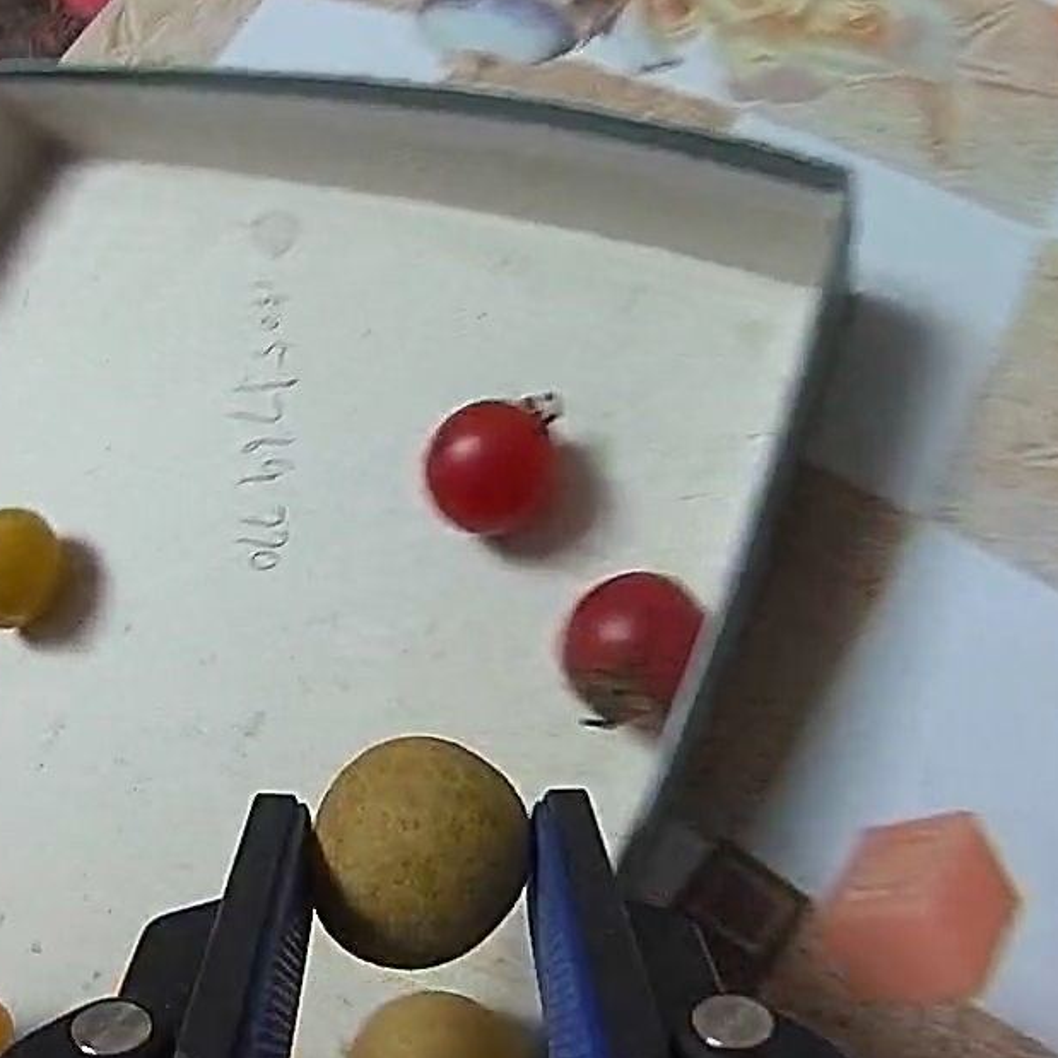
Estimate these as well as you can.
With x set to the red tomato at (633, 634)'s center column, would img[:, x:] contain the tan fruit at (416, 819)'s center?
No.
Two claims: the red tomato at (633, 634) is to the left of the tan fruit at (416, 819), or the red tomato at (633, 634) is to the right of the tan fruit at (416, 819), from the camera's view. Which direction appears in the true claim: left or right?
Right.
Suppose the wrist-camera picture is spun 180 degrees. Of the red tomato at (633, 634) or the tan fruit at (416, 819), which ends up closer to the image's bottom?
The red tomato.
